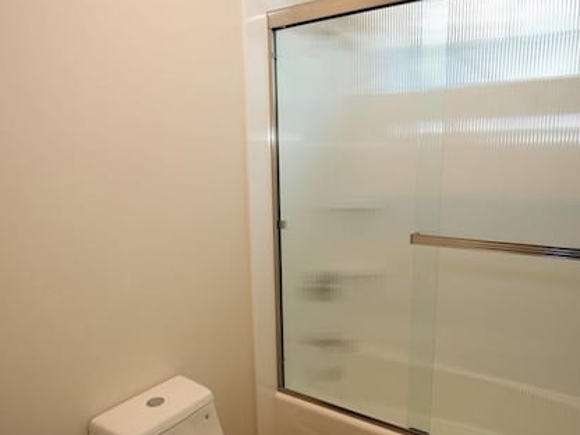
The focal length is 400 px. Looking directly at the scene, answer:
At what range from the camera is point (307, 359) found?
1.91 metres

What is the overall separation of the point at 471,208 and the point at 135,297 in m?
1.32

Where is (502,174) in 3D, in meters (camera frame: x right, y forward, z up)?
(0.95, 1.71, 0.19)

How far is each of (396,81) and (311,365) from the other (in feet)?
4.41

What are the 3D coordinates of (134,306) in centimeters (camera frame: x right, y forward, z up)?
(-48, 131, -28)

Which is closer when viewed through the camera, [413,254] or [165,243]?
[165,243]

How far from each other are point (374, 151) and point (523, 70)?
642 millimetres

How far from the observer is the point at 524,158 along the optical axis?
5.28ft

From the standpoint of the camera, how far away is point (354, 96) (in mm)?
1734

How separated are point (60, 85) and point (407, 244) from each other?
134 cm

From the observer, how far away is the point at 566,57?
1288mm

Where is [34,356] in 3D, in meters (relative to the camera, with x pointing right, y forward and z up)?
(-0.66, 1.10, -0.37)

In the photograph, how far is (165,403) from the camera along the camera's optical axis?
1303mm

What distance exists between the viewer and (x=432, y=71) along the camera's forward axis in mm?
1512

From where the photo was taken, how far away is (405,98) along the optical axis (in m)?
1.60

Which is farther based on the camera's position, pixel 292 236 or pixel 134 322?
pixel 292 236

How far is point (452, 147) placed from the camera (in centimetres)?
156

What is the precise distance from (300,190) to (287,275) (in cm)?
40

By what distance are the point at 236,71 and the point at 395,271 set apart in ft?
3.52

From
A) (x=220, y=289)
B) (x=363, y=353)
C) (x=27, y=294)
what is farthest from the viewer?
(x=363, y=353)

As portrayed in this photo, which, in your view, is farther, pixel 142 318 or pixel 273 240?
pixel 273 240

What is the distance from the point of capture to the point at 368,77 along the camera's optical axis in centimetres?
168

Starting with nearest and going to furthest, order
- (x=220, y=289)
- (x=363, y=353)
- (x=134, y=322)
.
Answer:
(x=134, y=322) < (x=220, y=289) < (x=363, y=353)
